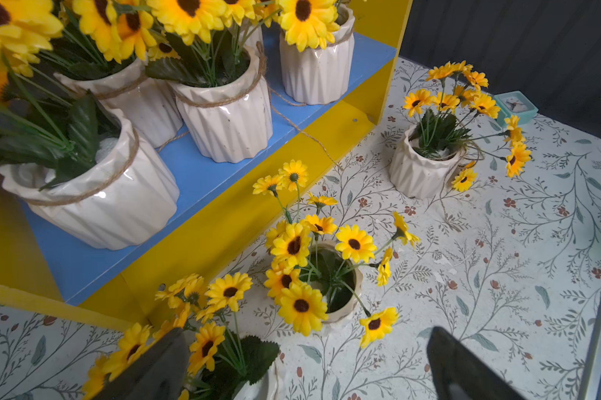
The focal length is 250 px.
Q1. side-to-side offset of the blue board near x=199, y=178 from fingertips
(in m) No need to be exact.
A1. Maybe 0.11m to the left.

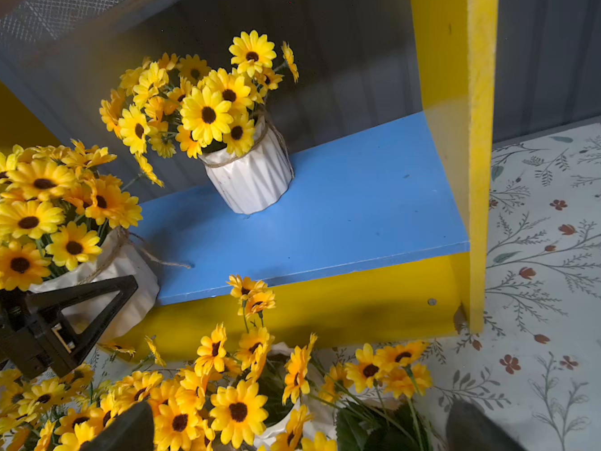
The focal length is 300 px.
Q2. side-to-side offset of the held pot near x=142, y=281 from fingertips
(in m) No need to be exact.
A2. Maybe 0.17m to the left.

